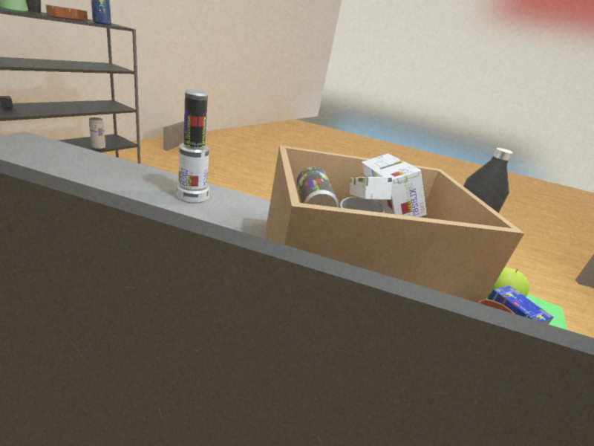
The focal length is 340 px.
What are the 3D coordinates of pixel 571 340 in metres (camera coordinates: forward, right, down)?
(0.233, 0.187, 0.080)

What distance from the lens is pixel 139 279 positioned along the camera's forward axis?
0.301 metres

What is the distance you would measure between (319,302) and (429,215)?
2.154 feet

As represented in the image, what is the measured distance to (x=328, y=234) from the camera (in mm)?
534

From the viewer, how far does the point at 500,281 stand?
74.4 cm

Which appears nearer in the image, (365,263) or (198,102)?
(365,263)

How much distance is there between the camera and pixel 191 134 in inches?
33.00

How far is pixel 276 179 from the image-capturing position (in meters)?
0.741

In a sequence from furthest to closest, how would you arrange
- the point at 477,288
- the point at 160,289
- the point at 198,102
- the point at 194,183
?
the point at 194,183
the point at 198,102
the point at 477,288
the point at 160,289

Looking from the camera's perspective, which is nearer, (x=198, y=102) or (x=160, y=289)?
(x=160, y=289)

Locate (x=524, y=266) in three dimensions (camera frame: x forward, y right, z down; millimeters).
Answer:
(2399, 1601, 306)

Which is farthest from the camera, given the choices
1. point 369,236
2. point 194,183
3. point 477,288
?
point 194,183

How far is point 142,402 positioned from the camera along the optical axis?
0.386 metres

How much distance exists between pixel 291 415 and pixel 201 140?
27.48 inches

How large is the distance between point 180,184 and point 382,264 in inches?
23.04

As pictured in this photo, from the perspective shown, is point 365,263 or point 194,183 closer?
point 365,263

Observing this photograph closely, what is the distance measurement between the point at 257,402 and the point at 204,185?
67.8cm

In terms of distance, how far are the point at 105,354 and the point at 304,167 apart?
1.775 feet

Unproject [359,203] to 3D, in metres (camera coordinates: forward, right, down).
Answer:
(0.690, 0.127, -0.040)

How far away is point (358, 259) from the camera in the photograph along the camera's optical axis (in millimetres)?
564

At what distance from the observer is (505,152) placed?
687 mm

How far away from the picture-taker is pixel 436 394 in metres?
0.272

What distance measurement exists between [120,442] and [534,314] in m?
0.713
